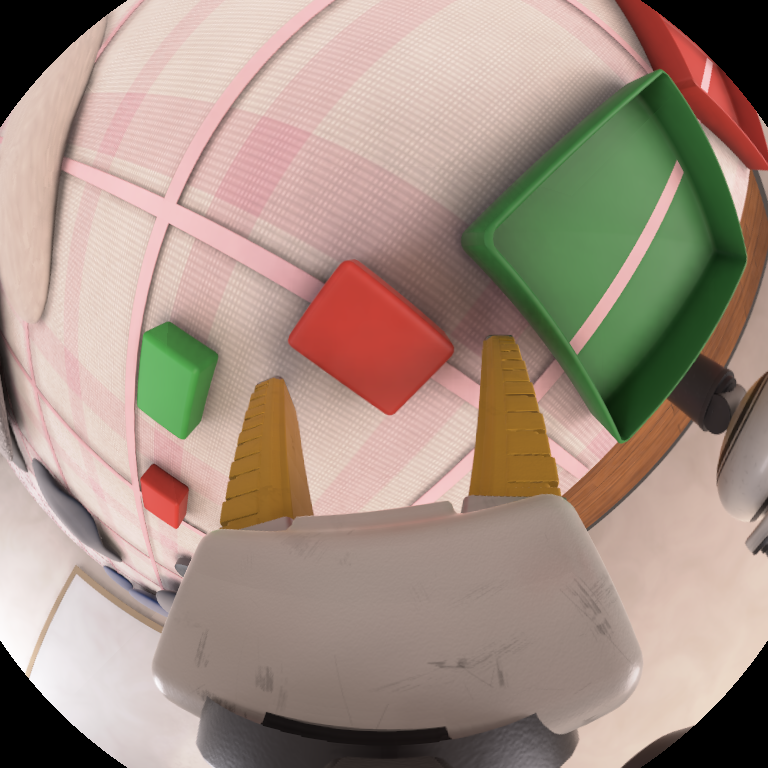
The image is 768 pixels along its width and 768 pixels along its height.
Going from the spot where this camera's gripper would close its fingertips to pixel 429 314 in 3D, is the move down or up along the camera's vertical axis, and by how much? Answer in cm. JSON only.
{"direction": "up", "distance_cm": 4.0}

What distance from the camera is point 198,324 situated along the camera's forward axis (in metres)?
0.178

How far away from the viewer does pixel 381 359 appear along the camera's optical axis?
0.153m

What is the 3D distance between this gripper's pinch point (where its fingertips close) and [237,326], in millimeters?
113

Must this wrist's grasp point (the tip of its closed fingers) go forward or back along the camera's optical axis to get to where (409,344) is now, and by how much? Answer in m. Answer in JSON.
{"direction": "back", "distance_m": 0.019}

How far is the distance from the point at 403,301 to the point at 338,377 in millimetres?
56

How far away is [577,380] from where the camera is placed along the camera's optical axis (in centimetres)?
16.2

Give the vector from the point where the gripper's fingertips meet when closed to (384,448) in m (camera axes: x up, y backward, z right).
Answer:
(-0.058, -0.056, 0.000)

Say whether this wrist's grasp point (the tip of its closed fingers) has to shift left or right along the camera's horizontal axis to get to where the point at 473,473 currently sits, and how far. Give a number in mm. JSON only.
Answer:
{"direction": "right", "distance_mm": 24}

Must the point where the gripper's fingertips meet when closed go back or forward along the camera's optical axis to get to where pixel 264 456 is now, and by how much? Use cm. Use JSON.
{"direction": "back", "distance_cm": 7.7}

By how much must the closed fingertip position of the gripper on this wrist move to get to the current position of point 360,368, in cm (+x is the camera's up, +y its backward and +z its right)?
(0.3, 1.3, -1.3)

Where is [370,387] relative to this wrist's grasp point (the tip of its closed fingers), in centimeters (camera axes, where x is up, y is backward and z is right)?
(-0.7, 0.7, -0.8)

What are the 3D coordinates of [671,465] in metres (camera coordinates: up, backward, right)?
(-0.514, -1.023, 1.813)

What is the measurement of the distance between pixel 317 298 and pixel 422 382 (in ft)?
0.247

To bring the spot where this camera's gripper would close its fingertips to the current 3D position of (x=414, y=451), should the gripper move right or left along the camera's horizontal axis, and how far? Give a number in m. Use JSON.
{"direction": "right", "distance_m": 0.025}

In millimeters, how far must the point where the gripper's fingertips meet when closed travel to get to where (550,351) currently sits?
123

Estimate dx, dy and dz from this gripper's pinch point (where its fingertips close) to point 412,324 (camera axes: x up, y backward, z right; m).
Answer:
(0.026, 0.024, 0.015)

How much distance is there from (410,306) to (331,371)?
0.058 metres

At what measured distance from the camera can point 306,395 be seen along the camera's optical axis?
20.4cm

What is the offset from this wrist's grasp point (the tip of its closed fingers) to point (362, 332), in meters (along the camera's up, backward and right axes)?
(0.022, 0.022, -0.012)
